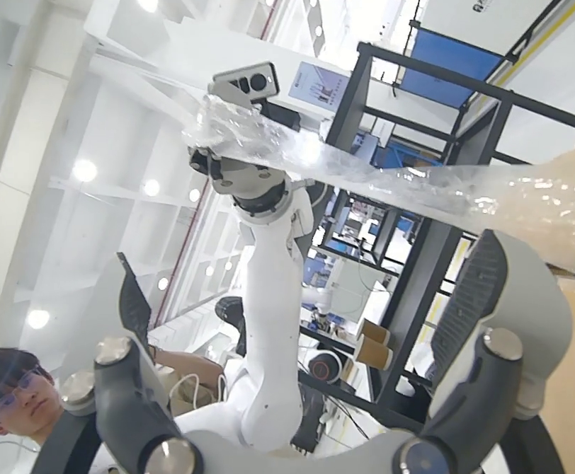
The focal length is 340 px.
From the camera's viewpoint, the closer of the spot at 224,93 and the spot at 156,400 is the spot at 156,400.
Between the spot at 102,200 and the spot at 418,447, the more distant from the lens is the spot at 102,200.
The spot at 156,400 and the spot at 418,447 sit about 5.3 centimetres from each other.
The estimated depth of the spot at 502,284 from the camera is 7.5 centimetres.
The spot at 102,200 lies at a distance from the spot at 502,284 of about 508.5 centimetres.
